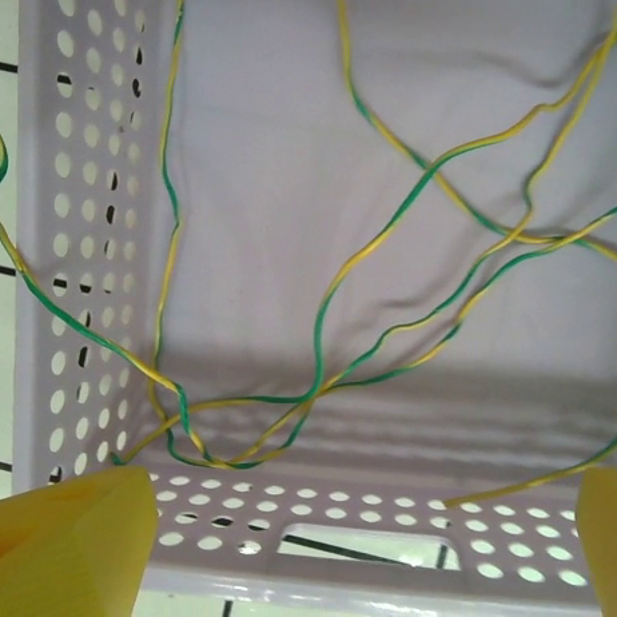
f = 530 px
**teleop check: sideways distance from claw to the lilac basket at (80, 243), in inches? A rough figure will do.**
4 in left

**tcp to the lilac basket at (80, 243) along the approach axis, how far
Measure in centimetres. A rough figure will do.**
13 cm

